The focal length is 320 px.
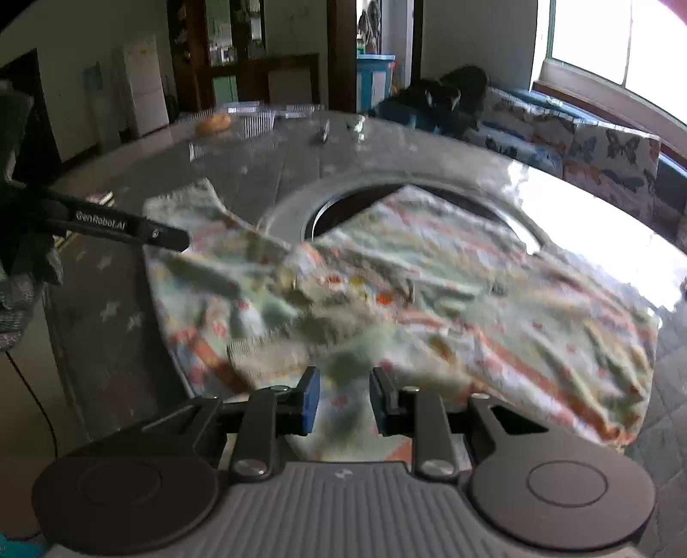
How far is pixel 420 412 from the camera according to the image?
0.079 m

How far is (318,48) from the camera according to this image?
2119mm

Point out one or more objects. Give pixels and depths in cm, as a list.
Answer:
- bread roll (213, 121): 59.4 cm

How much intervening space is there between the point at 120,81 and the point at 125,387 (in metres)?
4.639

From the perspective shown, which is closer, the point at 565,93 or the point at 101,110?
the point at 565,93

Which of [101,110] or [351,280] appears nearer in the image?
[351,280]

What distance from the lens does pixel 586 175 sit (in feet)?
4.068

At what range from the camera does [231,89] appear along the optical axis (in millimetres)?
3106

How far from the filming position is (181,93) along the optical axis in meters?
3.271

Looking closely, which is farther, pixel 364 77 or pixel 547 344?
pixel 364 77

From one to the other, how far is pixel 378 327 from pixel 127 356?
0.191m

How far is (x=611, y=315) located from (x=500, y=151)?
154.6 cm

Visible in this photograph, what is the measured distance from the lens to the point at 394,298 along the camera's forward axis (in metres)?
0.247

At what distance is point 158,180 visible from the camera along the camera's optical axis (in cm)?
43.3

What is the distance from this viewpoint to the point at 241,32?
2403 millimetres

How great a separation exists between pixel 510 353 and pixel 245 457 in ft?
0.662

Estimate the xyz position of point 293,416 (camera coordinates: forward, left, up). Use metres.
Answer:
(0.086, 0.015, -0.034)

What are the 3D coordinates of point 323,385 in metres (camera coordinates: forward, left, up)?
(0.174, 0.012, -0.050)
